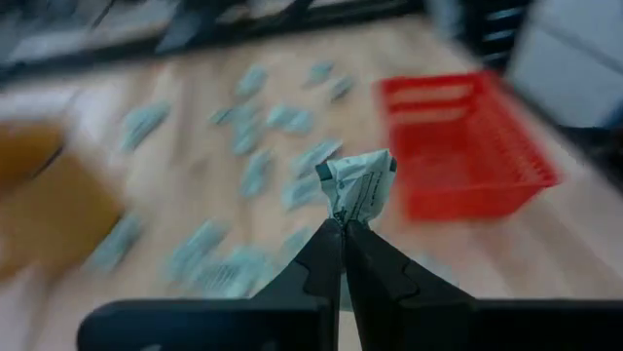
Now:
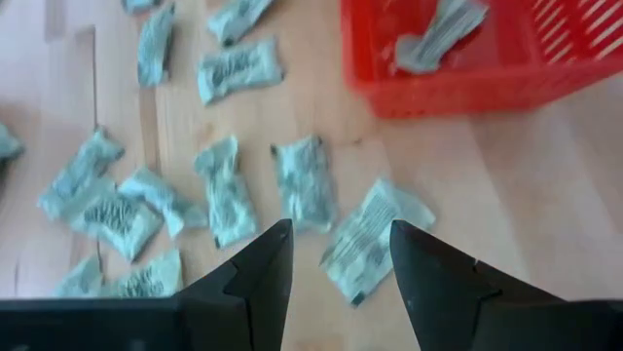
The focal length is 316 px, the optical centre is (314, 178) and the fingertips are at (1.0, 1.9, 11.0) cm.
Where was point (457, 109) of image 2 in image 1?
[458, 213]
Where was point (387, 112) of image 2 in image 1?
[417, 213]
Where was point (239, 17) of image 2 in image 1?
[311, 160]
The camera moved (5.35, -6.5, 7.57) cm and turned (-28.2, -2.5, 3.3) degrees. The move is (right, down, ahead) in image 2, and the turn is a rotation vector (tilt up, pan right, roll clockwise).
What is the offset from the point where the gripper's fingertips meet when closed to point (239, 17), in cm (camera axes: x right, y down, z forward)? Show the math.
In image 1: (311, 160)
Lens distortion: small
Without the rotation = (311, 160) rotated by (28.2, 2.5, -3.3) degrees = (319, -16)
Parallax in x = 319 - 239 = 80 px
Pixels from centre = 319 - 314 = 5 px
Depth = (focal length × move right - pixels from centre × move ahead) / parallax = (316 × 5.35 - 5 × 7.57) / 80 = (1690.6 - 37.85) / 80 = 1652.75 / 80 = 20.7 cm
Right of the camera = (x - centre x) × depth / focal length = (239 - 314) × 20.7 / 316 = -4.9 cm
Down from the camera = (y - centre y) × depth / focal length = (17 - 178) × 20.7 / 316 = -10.5 cm
Offset = (right, down, depth) - fingertips = (-4.9, -10.5, 20.7) - (1.0, 1.9, 11.0) = (-5.9, -12.4, 9.7) cm
Is that point where the fingertips would close? no
